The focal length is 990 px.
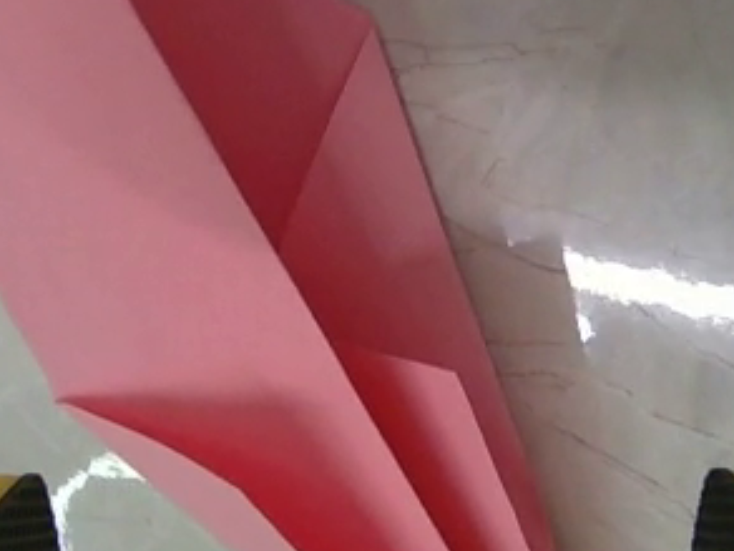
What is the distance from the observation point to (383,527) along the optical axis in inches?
5.36

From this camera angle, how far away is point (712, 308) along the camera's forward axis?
4.98 inches

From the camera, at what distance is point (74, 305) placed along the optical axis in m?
0.163

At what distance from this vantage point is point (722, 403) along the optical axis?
0.432 feet

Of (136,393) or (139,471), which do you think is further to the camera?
(139,471)

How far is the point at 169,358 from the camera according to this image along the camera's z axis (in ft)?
0.485

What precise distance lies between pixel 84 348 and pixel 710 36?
11.1 cm

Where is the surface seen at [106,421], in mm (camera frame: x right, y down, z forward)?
(-45, 24, 173)

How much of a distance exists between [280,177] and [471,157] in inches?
1.11

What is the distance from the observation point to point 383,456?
5.05 inches

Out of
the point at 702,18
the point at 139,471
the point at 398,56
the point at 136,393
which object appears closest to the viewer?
the point at 702,18

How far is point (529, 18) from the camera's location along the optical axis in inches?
4.76

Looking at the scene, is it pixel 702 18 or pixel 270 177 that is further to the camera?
pixel 270 177

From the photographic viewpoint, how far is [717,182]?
4.70 inches

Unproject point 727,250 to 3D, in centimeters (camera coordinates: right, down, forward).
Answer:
(4.4, -0.3, 12.2)

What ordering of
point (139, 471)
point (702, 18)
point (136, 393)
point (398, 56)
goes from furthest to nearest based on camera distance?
point (139, 471) > point (136, 393) > point (398, 56) > point (702, 18)

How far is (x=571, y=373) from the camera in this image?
0.461 feet

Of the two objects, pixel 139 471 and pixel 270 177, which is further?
pixel 139 471

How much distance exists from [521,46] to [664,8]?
0.72 inches

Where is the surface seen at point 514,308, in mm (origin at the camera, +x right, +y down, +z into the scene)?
(21, 4, 140)

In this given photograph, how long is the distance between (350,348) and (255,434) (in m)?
0.024

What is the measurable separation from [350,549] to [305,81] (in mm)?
65

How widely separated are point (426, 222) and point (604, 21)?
3.8cm
